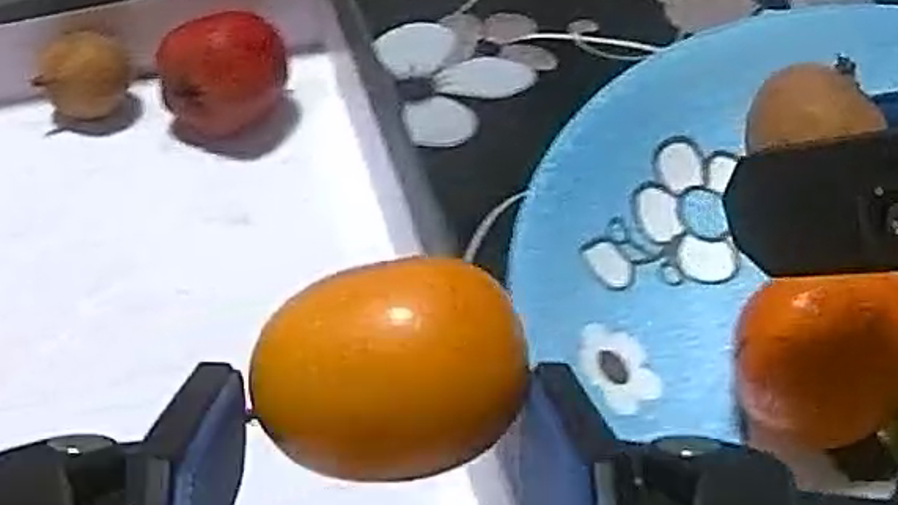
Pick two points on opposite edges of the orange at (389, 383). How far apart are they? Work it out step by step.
Actual span ~ 2.8 cm
Edge pixels: (370, 265), (406, 481)
Apparent span = sqrt((406 - 370)**2 + (481 - 265)**2) = 219 px
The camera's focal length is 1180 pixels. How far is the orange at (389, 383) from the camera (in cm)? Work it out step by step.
Depth = focal length * actual span / apparent span = 1180 * 2.8 / 219 = 15.1 cm
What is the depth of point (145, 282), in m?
0.277
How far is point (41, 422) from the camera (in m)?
0.245
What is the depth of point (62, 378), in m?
0.255
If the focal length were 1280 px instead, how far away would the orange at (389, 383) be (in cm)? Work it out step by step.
Depth = focal length * actual span / apparent span = 1280 * 2.8 / 219 = 16.4 cm
